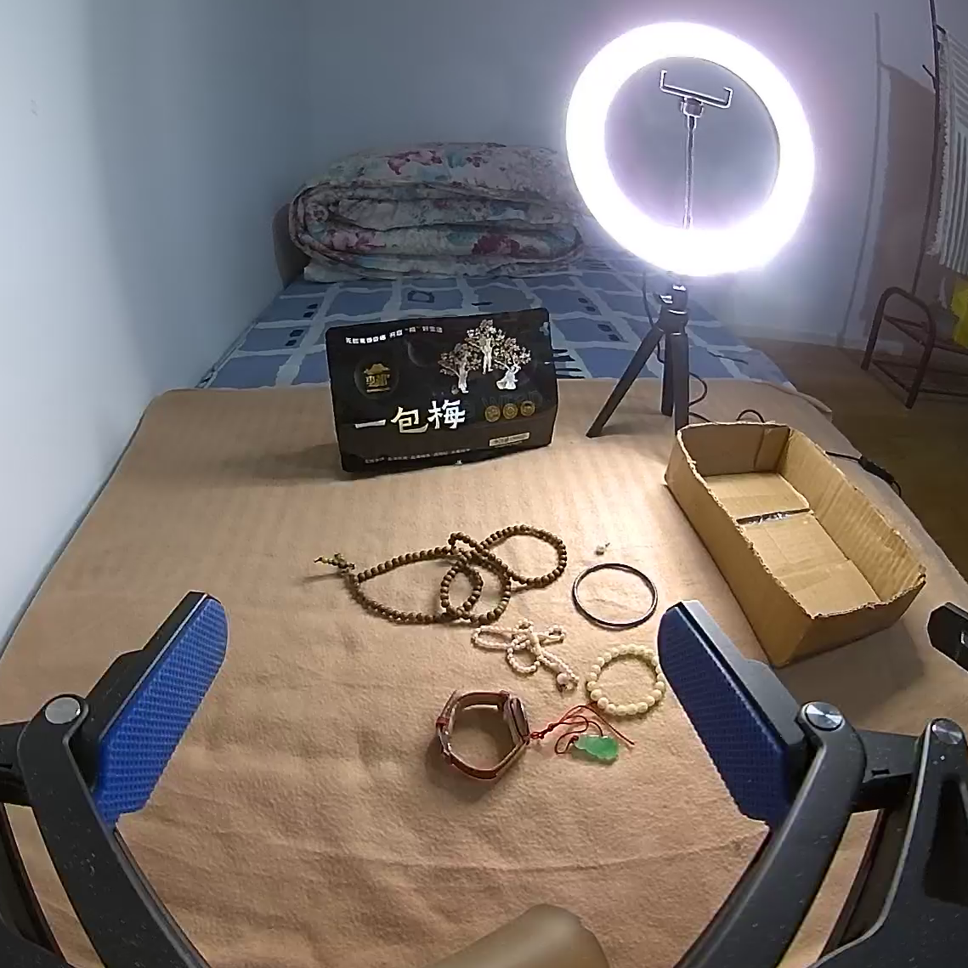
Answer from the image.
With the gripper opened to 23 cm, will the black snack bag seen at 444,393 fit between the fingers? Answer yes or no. yes
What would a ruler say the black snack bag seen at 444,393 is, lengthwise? Best guess, 24.2 cm.
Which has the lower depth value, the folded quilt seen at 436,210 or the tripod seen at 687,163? The nearer one is the tripod.
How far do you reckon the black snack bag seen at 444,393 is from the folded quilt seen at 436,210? 80.1 cm
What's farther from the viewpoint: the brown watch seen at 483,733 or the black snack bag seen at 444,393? Looks like the black snack bag.
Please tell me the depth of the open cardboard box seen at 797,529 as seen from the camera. Around 44.5 cm.
